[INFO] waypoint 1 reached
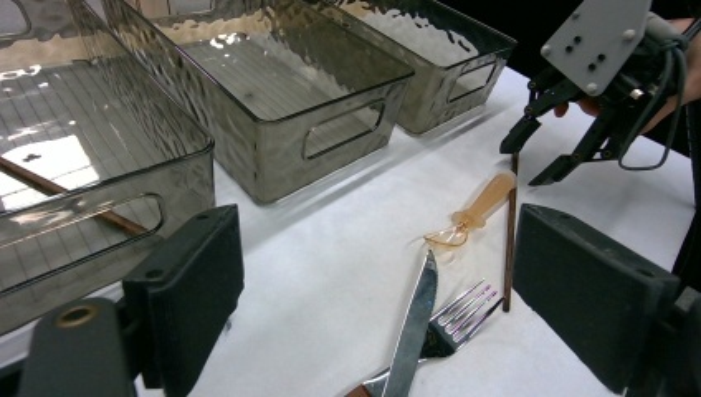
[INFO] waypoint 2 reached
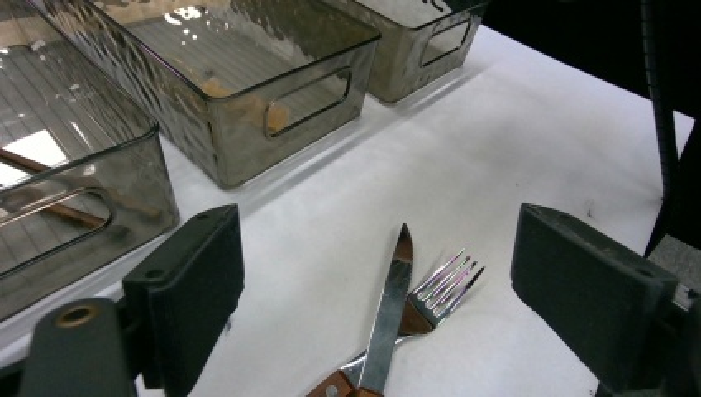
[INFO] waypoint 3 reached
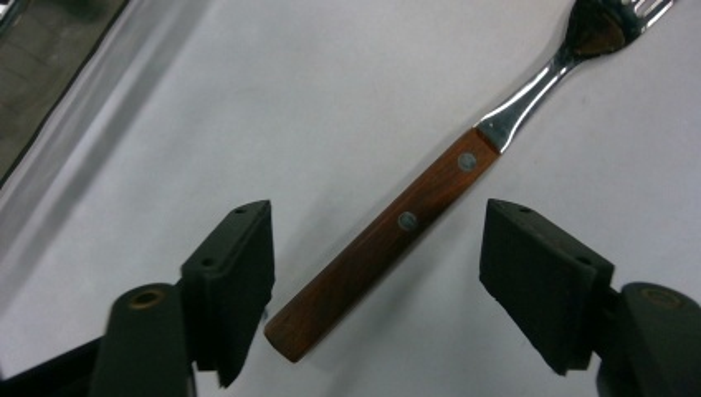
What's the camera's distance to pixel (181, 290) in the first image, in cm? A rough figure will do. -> It's roughly 7 cm from the lens.
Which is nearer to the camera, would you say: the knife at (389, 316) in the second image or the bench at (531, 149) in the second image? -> That's the knife.
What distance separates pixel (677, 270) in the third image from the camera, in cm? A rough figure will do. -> 12 cm or so.
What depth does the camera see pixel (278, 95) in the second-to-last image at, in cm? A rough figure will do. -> The depth is 23 cm.
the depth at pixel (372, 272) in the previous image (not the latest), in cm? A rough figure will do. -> I'd estimate 23 cm.
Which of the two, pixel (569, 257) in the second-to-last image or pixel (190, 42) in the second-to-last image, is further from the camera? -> Pixel (190, 42) in the second-to-last image.
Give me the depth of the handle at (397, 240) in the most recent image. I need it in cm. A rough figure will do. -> About 12 cm.
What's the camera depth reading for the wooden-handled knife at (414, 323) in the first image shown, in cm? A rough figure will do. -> 22 cm, roughly.
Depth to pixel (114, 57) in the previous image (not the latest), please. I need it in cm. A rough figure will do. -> Around 26 cm.
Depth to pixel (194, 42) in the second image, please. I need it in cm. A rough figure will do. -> The depth is 37 cm.
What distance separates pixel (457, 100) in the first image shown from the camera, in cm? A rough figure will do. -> Somewhere near 37 cm.
